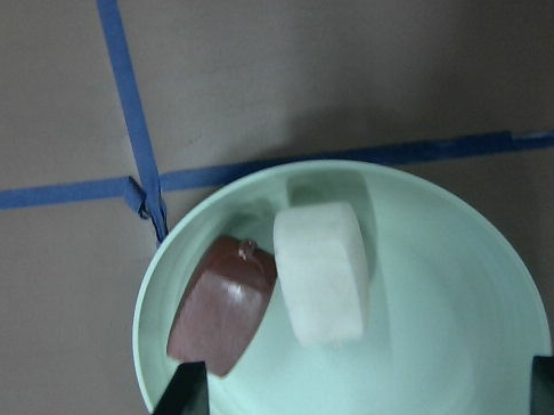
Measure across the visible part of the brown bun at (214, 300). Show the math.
Physical size ≈ 3.8 cm
Endpoints: (186, 288), (261, 321)
Size in the image = √((261 − 186)² + (321 − 288)²) = 82 px
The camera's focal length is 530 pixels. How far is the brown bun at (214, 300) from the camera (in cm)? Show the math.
Depth = focal length × physical size / size in the image = 530 × 3.8 / 82 = 24.6 cm
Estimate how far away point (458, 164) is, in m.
0.260
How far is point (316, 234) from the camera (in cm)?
22.6
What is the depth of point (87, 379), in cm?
31.8
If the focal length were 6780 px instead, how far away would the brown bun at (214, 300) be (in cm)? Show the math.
Depth = focal length × physical size / size in the image = 6780 × 3.8 / 82 = 314.2 cm
